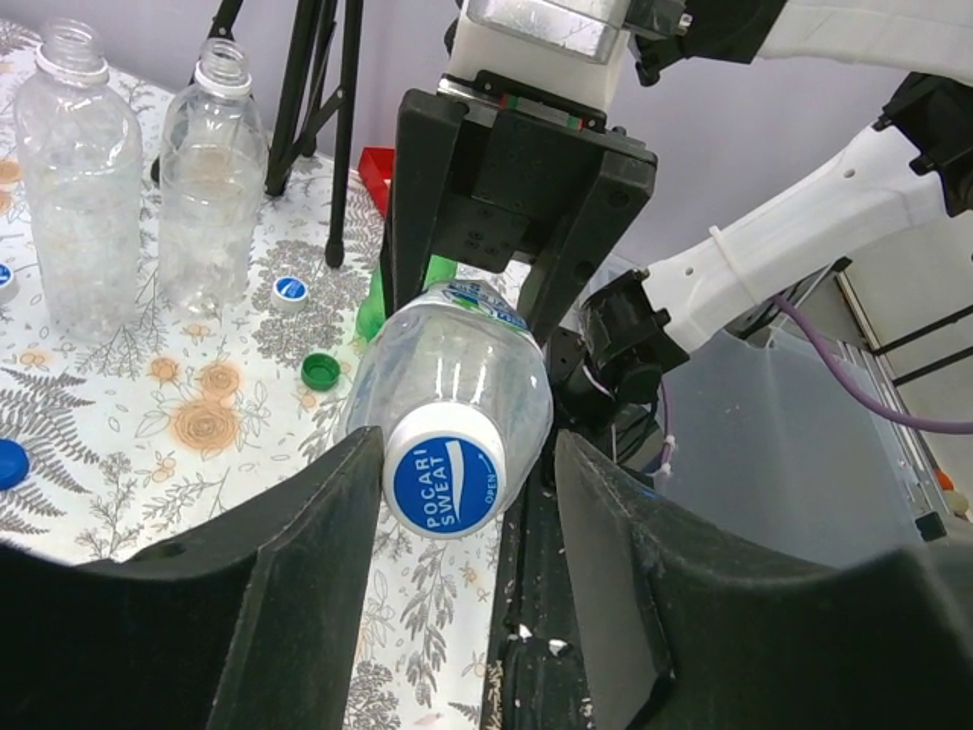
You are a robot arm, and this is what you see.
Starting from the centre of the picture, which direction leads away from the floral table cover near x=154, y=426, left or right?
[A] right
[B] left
A
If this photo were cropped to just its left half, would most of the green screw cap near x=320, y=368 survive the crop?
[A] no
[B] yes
B
